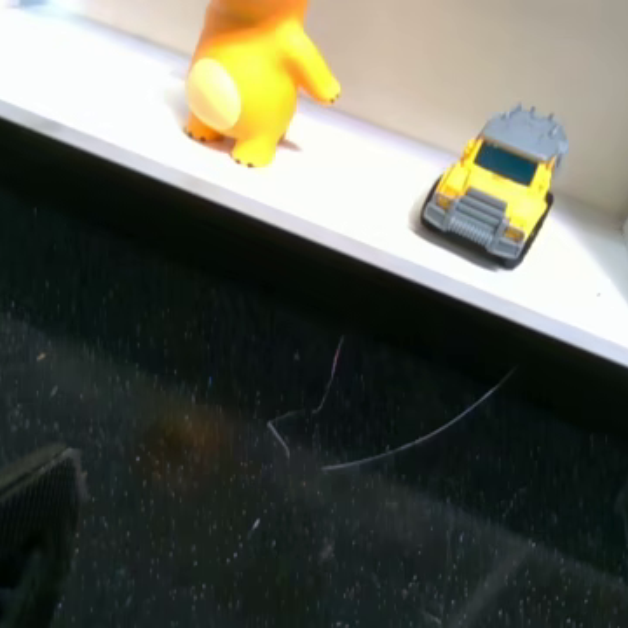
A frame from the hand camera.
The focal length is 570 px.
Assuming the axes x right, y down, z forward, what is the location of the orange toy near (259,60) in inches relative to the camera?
(-1.3, -5.4, 12.0)
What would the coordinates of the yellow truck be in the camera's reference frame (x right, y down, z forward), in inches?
(3.4, -2.3, 11.5)
